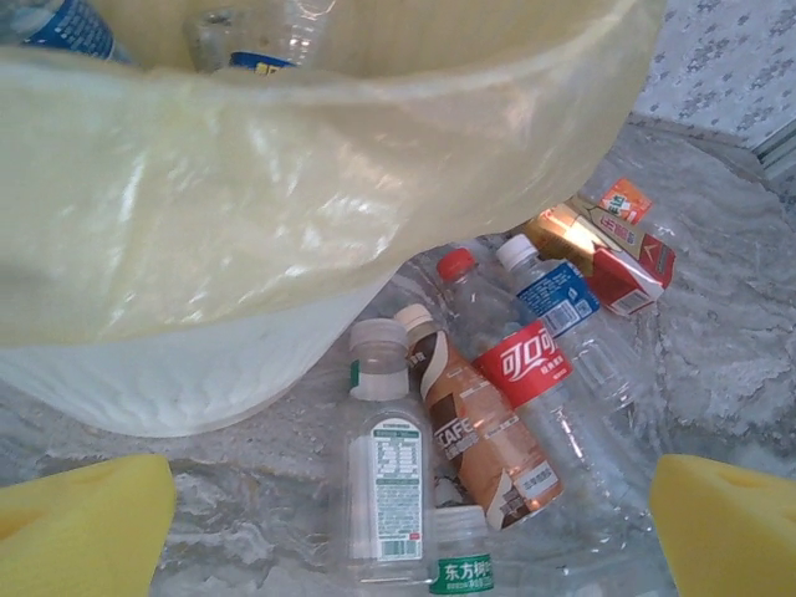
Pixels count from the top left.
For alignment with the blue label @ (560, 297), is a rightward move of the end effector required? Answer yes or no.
Yes
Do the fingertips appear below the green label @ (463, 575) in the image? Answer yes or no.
No
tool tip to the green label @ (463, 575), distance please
About 231 mm
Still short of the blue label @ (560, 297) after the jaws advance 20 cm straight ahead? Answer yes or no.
Yes
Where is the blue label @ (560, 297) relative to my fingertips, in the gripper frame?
118 mm to the right; 92 mm down; 278 mm forward
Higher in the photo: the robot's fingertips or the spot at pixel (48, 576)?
The robot's fingertips
